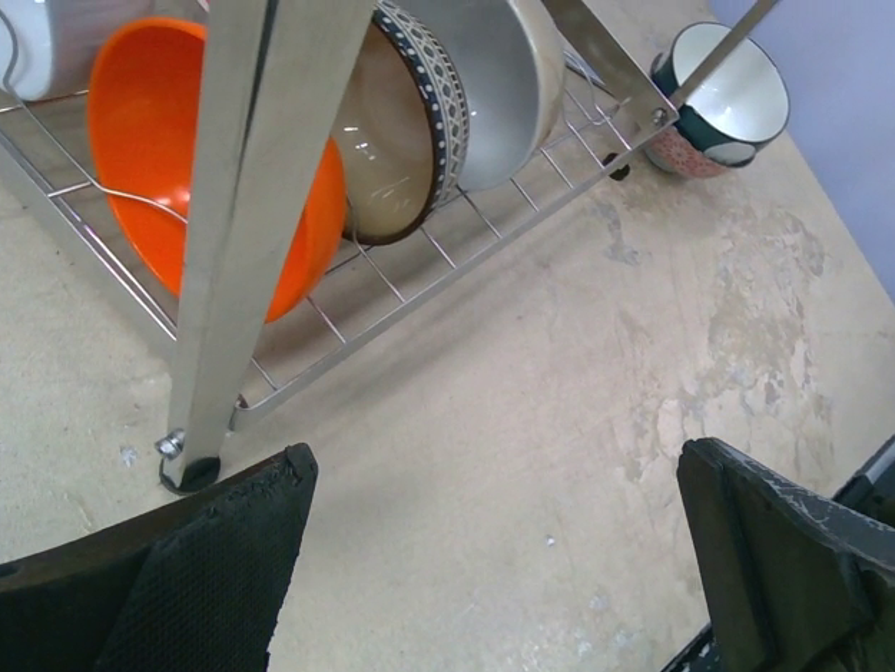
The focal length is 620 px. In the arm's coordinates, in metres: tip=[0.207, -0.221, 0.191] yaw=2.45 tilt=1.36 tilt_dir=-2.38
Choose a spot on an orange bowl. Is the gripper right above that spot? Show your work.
Orange bowl: at (149, 58)
Where the gripper would land: (329, 563)
Offset right in the picture: about -0.117 m
Offset up in the picture: about 0.150 m
Picture right, in the arm's axes = (cos(yaw), sin(yaw)) = (cos(2.45), sin(2.45)) = (-0.770, 0.638)
Picture up, in the arm's axes = (-sin(yaw), cos(yaw)) = (-0.638, -0.770)
Move = offset right * picture right + offset up * picture up = -0.117 * (-0.770, 0.638) + 0.150 * (-0.638, -0.770) = (-0.006, -0.190) m
Goal = tip + move = (0.207, -0.221) + (-0.006, -0.190) = (0.201, -0.411) m
Distance to move = sqrt((-0.006)^2 + (-0.190)^2) = 0.190 m
Lined up (within 0.02 m)? 0.190 >= 0.02, so no
